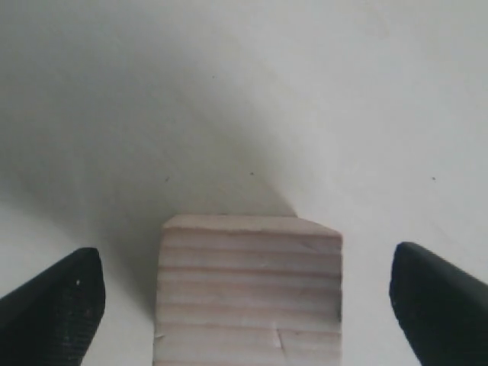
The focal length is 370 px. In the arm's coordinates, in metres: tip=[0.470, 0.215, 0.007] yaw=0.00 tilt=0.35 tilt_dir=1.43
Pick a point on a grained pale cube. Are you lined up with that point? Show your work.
Grained pale cube: at (249, 296)
Going straight down, the gripper lands at: (247, 274)
Gap right in the picture ≈ -0.001 m
Gap up in the picture ≈ 0.000 m
Picture right, in the arm's axes = (cos(yaw), sin(yaw)) = (cos(0.00), sin(0.00)) = (1.000, 0.000)
Picture up, in the arm's axes = (-sin(yaw), cos(yaw)) = (0.000, 1.000)
Move = gap right × picture right + gap up × picture up = -0.001 × (1.000, 0.000) + 0.000 × (0.000, 1.000) = (-0.001, 0.000) m
New position = tip + move = (0.470, 0.215) + (-0.001, 0.000) = (0.469, 0.215) m
Distance to move = √((-0.001)² + 0.000²) = 0.001 m
Lined up (within 0.02 m)? 0.001 < 0.02, so yes
